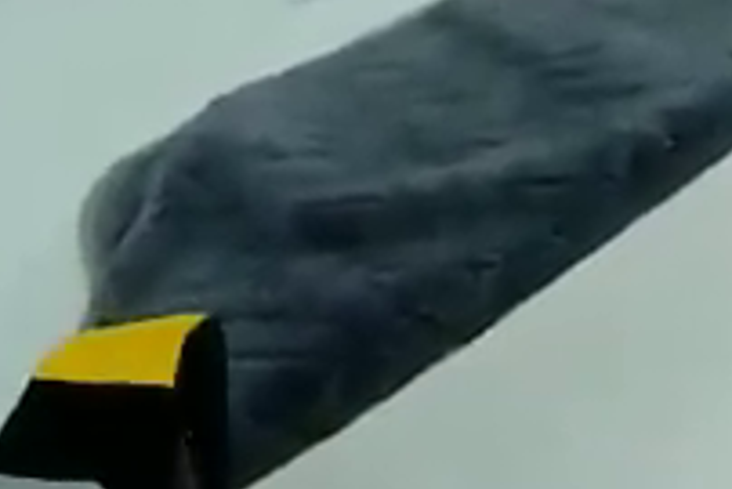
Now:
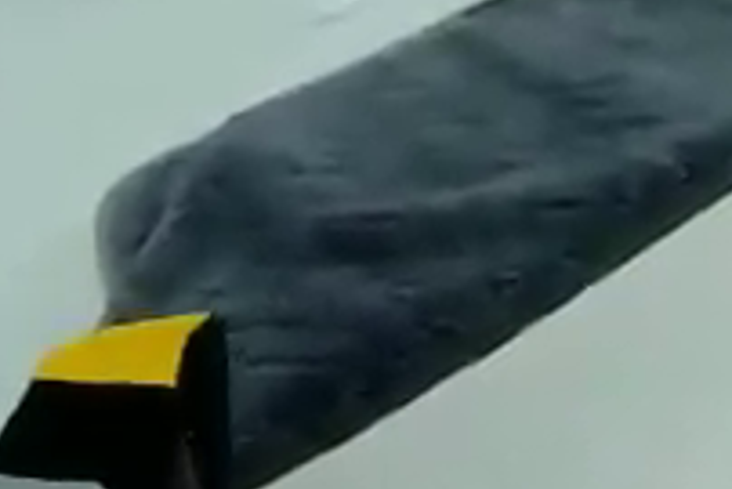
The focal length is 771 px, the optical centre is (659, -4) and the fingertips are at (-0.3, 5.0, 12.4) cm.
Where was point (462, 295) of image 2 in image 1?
[442, 279]
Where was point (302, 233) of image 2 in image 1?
[282, 221]
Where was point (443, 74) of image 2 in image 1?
[427, 52]
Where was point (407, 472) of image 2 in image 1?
[396, 461]
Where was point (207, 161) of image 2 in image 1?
[185, 151]
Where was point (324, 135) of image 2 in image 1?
[305, 119]
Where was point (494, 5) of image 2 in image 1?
out of view
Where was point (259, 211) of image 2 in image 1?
[237, 200]
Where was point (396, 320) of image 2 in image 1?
[376, 308]
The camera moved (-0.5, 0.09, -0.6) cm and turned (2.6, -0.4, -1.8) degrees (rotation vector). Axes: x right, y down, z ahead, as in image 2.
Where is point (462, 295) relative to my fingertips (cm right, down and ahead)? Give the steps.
In image 1: (442, 279)
Lens distortion: too large to triangulate
Estimated depth ≈ 19.2 cm
Right of the camera ≈ -5.3 cm
Down from the camera ≈ 8.1 cm
From the fingertips = (right, down, depth) - fingertips = (-5.3, 8.1, 19.2) - (-0.3, 5.0, 12.4) = (-5.0, 3.1, 6.8) cm
Between the fingers? no
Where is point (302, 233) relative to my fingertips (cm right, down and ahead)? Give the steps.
In image 1: (282, 221)
Lens distortion: too large to triangulate
Estimated depth ≈ 20.9 cm
Right of the camera ≈ -10.9 cm
Down from the camera ≈ 7.2 cm
From the fingertips = (right, down, depth) - fingertips = (-10.9, 7.2, 20.9) - (-0.3, 5.0, 12.4) = (-10.6, 2.2, 8.5) cm
Between the fingers? no
